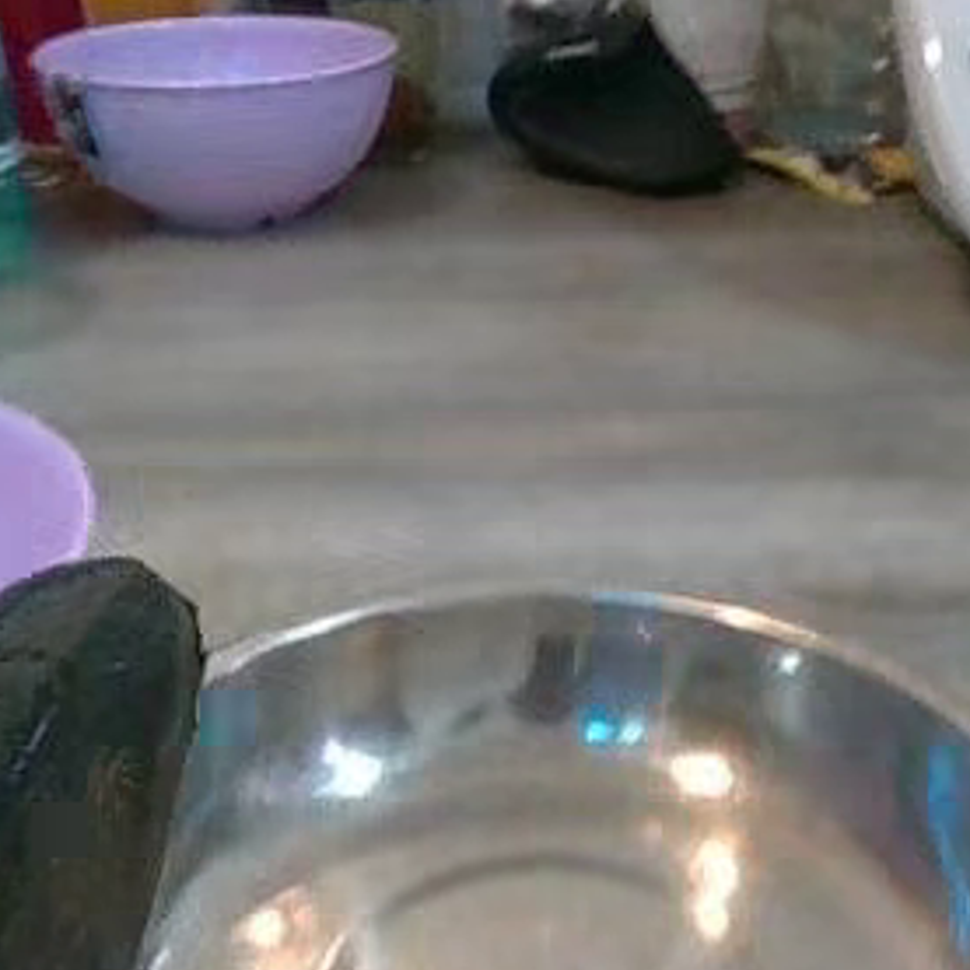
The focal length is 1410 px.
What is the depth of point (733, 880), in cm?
23.2
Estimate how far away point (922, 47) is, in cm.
43.7
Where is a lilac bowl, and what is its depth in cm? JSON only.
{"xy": [229, 124], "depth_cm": 51.3}
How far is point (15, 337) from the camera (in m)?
0.458
